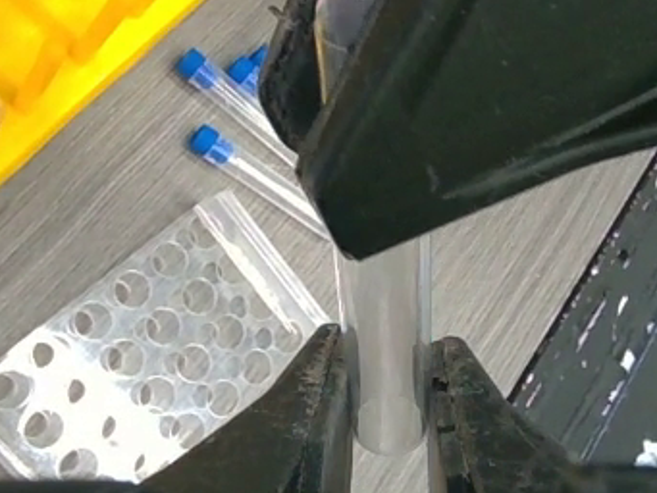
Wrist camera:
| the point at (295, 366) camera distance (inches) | 4.9 |
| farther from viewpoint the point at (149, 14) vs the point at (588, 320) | point at (588, 320) |
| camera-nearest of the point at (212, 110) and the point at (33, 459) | point at (33, 459) |
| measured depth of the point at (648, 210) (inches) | 20.4 |
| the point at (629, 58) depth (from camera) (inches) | 3.2 |
